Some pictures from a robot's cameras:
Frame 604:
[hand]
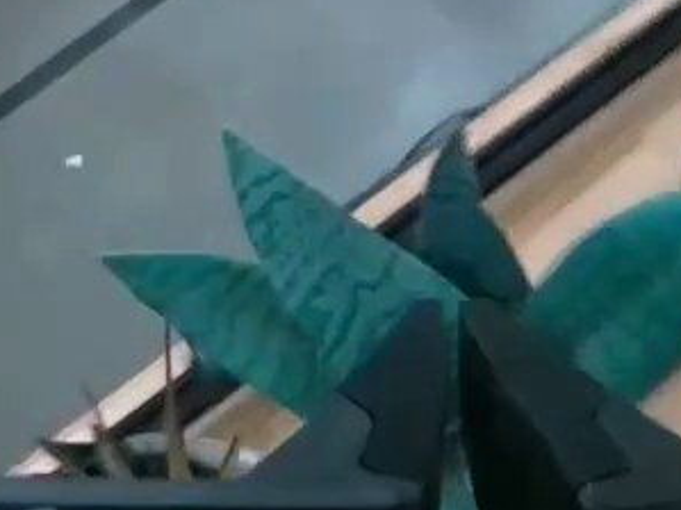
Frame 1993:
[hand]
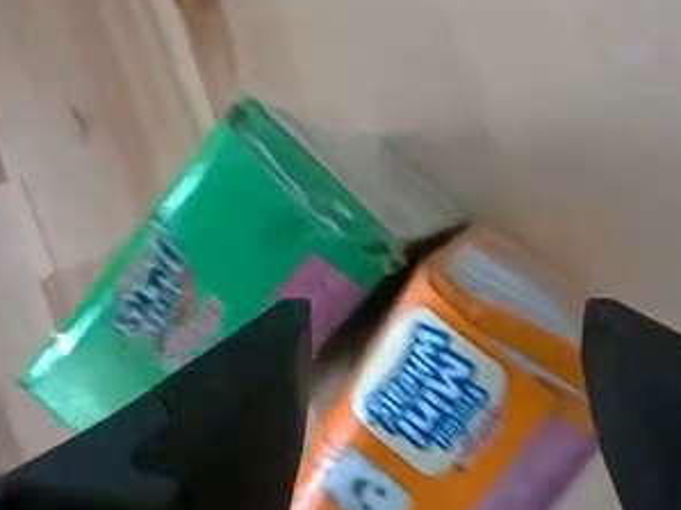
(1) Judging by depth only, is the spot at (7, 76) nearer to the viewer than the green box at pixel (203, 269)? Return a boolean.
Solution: false
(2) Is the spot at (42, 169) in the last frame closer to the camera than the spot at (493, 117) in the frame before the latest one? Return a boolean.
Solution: true
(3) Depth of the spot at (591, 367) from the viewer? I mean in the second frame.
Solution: 0.1m
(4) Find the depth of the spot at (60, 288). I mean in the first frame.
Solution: 1.5m
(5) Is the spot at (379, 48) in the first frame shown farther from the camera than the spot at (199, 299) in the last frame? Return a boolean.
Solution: true
